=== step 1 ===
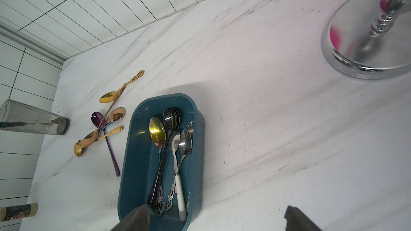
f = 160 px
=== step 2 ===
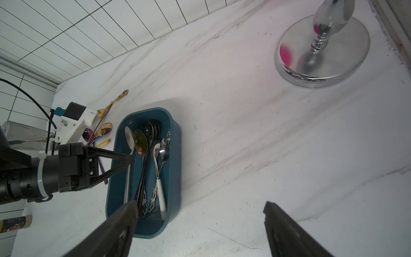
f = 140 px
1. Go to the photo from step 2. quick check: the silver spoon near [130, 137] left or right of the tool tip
left
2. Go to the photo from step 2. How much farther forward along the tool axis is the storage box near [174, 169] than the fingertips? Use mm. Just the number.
171
